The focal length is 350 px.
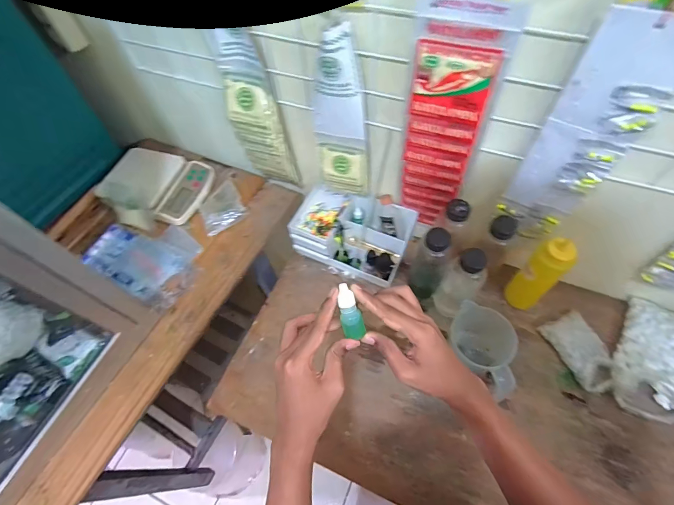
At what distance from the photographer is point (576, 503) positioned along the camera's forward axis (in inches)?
13.13

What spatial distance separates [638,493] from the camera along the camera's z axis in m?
0.542

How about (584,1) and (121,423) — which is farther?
(121,423)

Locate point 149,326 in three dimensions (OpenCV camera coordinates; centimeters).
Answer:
(-33.3, 13.2, 62.4)

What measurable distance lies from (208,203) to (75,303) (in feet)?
1.141

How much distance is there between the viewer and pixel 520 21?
1.232 feet

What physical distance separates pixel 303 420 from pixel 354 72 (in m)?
0.455

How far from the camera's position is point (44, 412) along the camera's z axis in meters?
0.519

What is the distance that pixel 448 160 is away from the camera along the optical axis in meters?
0.552

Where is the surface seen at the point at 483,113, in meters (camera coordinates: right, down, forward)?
(0.193, -0.184, 0.464)

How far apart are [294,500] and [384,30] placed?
1.774 ft

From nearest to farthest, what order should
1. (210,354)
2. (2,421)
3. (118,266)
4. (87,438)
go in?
1. (2,421)
2. (87,438)
3. (118,266)
4. (210,354)

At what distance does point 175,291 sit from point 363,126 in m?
0.455

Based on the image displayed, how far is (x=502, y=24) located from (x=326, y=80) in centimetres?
23.4

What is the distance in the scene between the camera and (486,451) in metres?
0.356

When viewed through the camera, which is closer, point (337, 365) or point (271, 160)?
point (337, 365)

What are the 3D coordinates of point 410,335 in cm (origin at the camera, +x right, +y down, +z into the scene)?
(7.4, 8.3, 35.4)

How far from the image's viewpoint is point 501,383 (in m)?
0.552

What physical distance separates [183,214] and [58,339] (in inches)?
12.06

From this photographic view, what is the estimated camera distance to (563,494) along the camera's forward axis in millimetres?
337

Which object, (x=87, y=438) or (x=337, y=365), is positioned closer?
(x=337, y=365)

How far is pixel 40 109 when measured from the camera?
0.684 meters

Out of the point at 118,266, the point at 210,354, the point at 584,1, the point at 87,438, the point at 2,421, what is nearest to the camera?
the point at 584,1
